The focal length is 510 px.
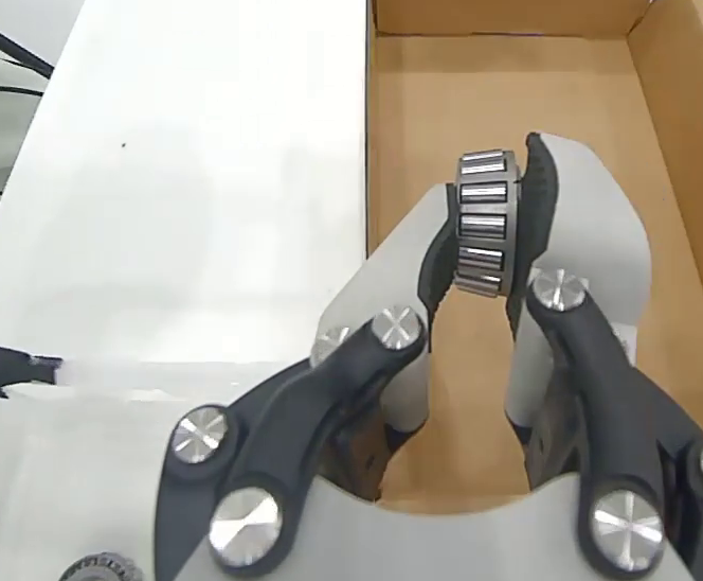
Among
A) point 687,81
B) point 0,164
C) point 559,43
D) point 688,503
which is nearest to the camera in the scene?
point 688,503

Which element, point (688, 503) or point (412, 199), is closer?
point (688, 503)

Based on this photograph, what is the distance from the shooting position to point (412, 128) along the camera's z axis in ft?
1.07

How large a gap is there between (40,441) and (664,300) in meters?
0.34

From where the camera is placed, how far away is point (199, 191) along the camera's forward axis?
0.34 m

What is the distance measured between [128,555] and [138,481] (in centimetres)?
3.1

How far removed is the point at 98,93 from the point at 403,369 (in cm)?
36.5

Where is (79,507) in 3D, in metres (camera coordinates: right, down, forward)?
(-0.128, 0.101, 0.291)

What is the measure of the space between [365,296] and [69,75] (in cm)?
37.5

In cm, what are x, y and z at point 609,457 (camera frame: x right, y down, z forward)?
(3.2, 2.2, 6.5)

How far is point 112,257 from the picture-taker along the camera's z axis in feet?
1.08

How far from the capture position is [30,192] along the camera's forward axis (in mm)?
347

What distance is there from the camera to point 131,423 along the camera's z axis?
0.30 m

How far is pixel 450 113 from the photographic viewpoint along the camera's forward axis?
32.7 centimetres

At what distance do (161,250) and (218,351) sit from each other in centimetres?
7.2

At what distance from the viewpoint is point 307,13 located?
37.1 cm

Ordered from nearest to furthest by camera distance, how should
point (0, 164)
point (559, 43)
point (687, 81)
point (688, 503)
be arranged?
point (688, 503), point (687, 81), point (559, 43), point (0, 164)

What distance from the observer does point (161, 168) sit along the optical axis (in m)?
0.34

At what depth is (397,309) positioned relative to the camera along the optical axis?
90 millimetres

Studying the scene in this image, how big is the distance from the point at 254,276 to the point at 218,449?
241mm

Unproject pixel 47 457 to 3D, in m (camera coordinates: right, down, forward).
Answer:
(-0.149, 0.080, 0.299)

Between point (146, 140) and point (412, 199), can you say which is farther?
point (146, 140)

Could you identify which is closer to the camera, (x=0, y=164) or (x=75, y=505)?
(x=75, y=505)
